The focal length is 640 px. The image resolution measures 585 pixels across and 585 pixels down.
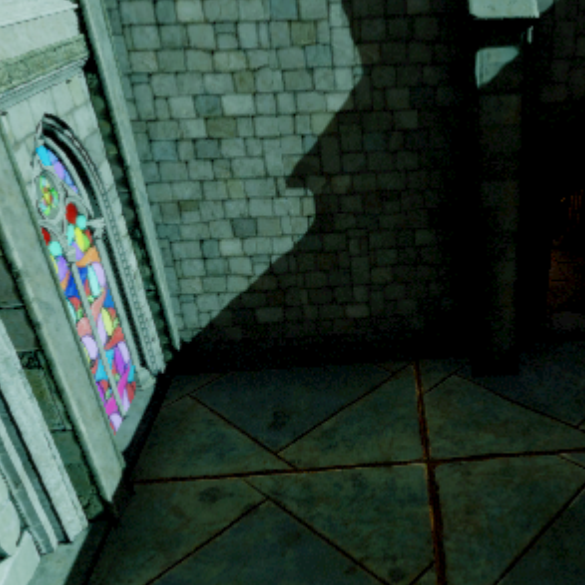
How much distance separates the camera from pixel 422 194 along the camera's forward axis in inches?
375

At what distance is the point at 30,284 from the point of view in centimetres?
685

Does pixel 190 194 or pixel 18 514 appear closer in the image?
pixel 18 514

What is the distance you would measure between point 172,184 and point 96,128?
123 centimetres

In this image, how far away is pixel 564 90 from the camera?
864 cm

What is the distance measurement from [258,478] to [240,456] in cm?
54

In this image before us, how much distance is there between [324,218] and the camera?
9860 mm

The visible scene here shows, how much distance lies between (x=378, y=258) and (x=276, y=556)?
4.67 meters

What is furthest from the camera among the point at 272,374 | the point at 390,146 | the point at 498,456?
the point at 272,374

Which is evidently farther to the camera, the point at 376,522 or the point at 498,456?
the point at 498,456

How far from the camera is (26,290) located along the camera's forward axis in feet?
22.1

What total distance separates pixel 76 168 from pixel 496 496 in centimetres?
677

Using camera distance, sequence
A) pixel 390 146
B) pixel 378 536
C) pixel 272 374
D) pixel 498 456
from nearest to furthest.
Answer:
pixel 378 536 < pixel 498 456 < pixel 390 146 < pixel 272 374

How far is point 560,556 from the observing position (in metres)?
6.64

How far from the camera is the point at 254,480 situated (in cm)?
857

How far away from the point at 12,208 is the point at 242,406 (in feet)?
14.9

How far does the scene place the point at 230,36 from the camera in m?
9.00

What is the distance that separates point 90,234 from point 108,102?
174 centimetres

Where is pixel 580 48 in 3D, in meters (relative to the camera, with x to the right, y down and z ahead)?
(4.02, -3.40, 8.39)

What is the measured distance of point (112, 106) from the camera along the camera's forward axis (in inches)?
357

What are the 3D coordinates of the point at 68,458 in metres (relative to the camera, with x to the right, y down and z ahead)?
(-2.39, 1.88, 7.81)

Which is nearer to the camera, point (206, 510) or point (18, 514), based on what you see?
point (18, 514)

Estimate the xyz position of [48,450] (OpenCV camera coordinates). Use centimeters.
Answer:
(-251, 172, 757)
